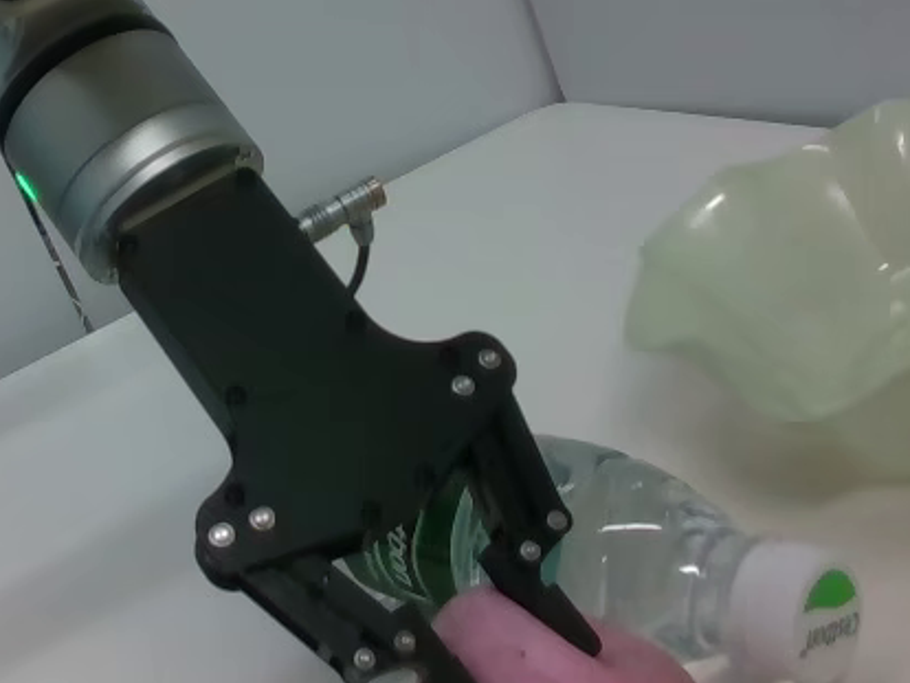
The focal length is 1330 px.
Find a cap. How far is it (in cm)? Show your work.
Position in the image: (792, 607)
Edges: (777, 679), (812, 546)
Span in pixels = sqrt((812 - 777)**2 + (679 - 546)**2) = 138 px
True span ~ 3.2 cm
Depth = focal length * true span / span in pixels = 1330 * 3.2 / 138 = 30.8 cm
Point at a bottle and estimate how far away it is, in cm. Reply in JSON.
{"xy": [649, 563], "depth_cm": 33.8}
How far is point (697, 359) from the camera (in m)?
0.405
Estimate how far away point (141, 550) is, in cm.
54.3
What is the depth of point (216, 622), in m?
0.471
